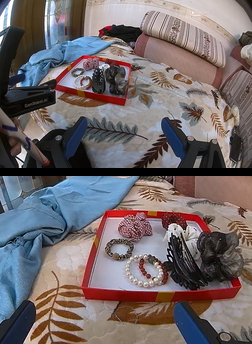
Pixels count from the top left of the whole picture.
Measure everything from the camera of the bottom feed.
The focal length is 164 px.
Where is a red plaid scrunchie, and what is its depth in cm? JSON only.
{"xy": [134, 226], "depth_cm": 33.8}
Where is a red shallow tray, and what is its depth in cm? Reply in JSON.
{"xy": [157, 296], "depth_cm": 22.0}
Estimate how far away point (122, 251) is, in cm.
32.3
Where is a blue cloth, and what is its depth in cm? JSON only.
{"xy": [32, 236], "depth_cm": 34.2}
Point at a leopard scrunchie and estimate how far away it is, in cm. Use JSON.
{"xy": [119, 248], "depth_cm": 33.1}
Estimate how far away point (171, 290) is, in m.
0.24
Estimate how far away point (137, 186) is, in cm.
64.2
